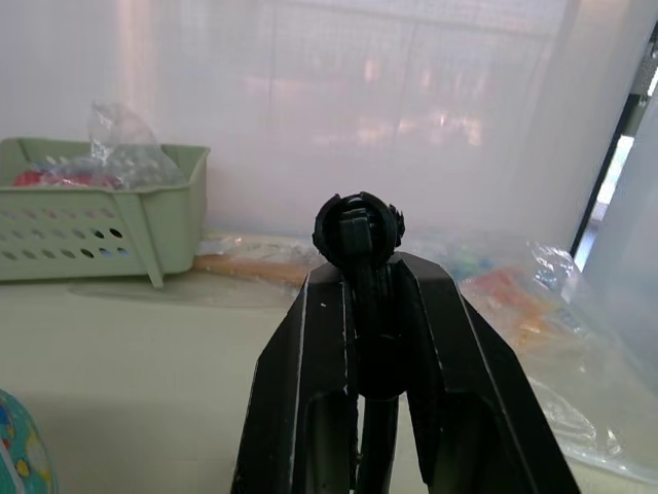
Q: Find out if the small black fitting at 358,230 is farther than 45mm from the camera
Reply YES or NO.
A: YES
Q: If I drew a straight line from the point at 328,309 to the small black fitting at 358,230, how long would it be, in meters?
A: It comes to 0.019m.
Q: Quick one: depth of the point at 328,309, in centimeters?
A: Depth: 7.2cm.
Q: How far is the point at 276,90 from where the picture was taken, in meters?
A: It's roughly 0.645m from the lens.
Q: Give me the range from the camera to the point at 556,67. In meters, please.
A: I'd say 0.636m.
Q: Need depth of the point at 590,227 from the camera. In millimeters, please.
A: About 717mm.
